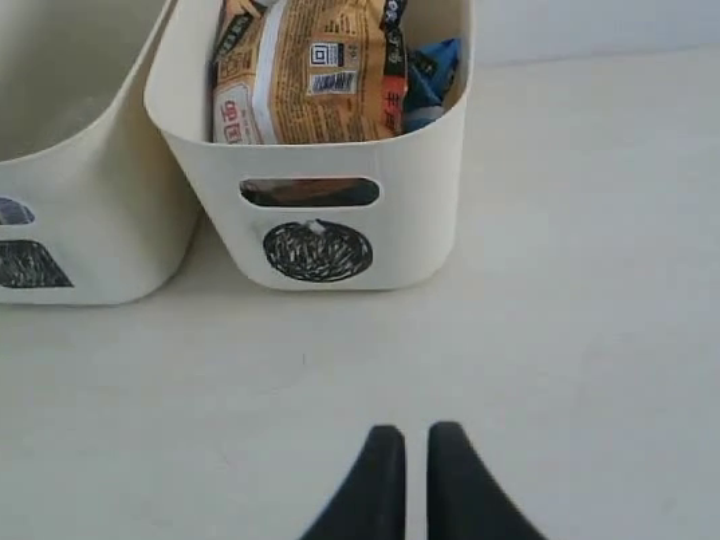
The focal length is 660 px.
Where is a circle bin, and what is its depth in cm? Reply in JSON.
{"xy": [390, 241], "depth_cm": 39.9}
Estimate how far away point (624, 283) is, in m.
0.446
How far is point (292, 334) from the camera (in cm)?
43.8
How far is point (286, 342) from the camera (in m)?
0.434
